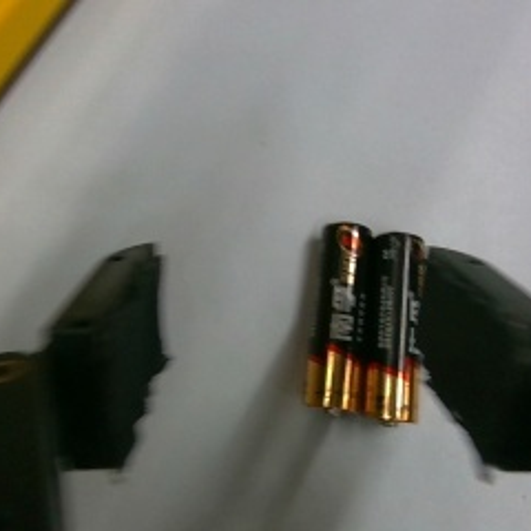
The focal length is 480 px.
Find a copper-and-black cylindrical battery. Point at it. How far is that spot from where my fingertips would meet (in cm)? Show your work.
Where the fingertips would meet: at (289, 293), depth ≈ 11.2 cm
Copper-and-black cylindrical battery: at (335, 359), depth ≈ 11.8 cm
Ahead = object depth - fingertip depth = 11.8 - 11.2 = 0.6 cm
Right of the fingertips ≈ 1.2 cm
Down from the fingertips ≈ 1.7 cm
Total distance = √(ahead² + right² + down²) = √(0.6² + 1.2² + 1.7²) = 2.2 cm
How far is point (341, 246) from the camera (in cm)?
12.4
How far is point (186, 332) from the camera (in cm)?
13.3
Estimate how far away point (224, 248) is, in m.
0.139
